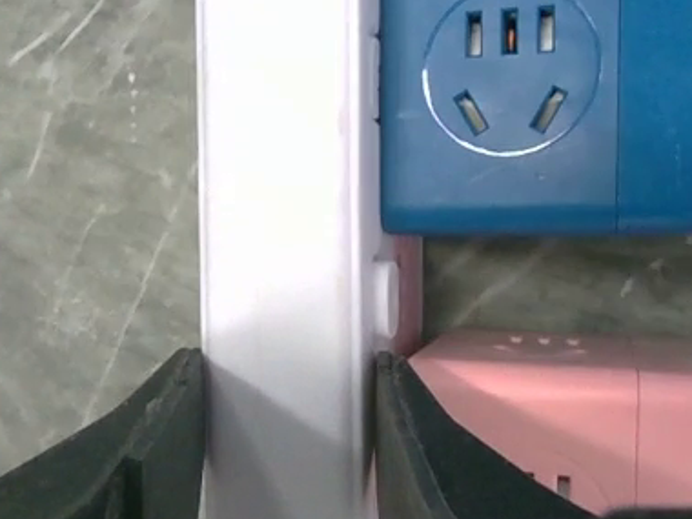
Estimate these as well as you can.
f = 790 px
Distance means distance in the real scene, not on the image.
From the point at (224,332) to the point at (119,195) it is 10.3 centimetres.
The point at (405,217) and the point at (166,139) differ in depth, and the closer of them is the point at (405,217).
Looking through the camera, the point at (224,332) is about 13.9 centimetres away.
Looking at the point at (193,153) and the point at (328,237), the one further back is the point at (193,153).
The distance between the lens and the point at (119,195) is 22.7 centimetres.
